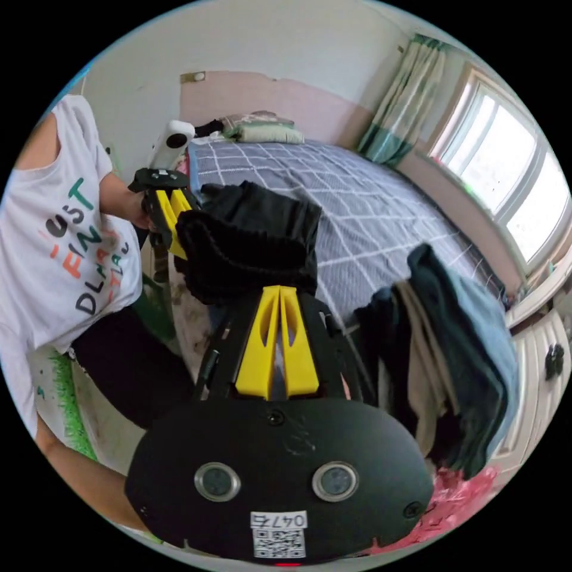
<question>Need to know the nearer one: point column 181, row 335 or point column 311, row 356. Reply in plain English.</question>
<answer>Point column 311, row 356 is the nearer one.</answer>
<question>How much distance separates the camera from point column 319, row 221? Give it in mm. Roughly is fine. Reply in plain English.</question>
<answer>Somewhere near 497 mm.</answer>
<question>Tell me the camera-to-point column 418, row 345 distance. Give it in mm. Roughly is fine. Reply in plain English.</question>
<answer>It's roughly 164 mm from the lens.</answer>
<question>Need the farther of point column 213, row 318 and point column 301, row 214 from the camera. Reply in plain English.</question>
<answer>Looks like point column 301, row 214.</answer>
